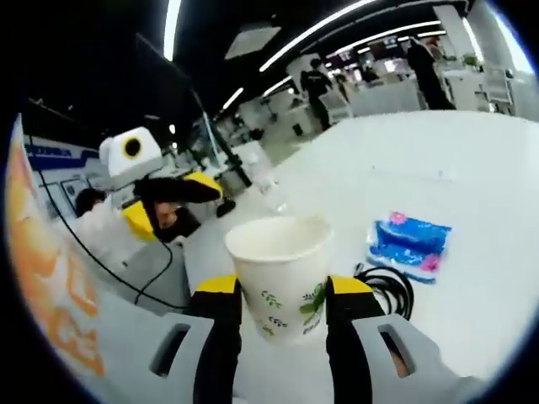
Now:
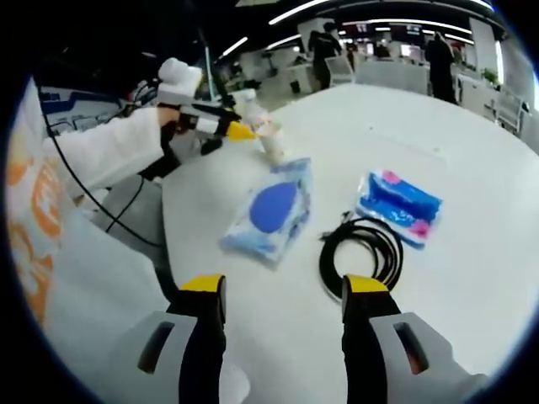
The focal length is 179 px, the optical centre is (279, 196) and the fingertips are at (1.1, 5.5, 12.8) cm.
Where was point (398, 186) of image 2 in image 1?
[405, 225]
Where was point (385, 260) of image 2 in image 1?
[397, 301]
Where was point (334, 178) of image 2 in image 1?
[344, 231]
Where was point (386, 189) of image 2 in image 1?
[394, 234]
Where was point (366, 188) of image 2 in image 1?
[375, 237]
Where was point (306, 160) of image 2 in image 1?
[315, 217]
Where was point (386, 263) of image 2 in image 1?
[399, 303]
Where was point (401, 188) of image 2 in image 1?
[408, 227]
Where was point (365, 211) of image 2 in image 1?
[375, 259]
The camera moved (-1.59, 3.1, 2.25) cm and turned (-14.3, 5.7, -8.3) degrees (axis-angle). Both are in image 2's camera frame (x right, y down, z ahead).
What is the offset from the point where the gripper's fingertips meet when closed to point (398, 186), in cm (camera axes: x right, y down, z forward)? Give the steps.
Match in image 1: (405, 225)
Lens distortion: too large to triangulate
Estimated depth ≈ 25.6 cm
Right of the camera ≈ 20.4 cm
Down from the camera ≈ -1.7 cm
Offset = (right, down, depth) - fingertips = (20.4, -1.7, 25.6) - (1.1, 5.5, 12.8) = (19.3, -7.2, 12.8) cm
Between the fingers? no
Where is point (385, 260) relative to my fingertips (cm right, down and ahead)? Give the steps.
Match in image 1: (397, 301)
Lens distortion: too large to triangulate
Estimated depth ≈ 18.5 cm
Right of the camera ≈ 13.3 cm
Down from the camera ≈ 8.0 cm
Offset = (right, down, depth) - fingertips = (13.3, 8.0, 18.5) - (1.1, 5.5, 12.8) = (12.2, 2.5, 5.7) cm
Between the fingers? no
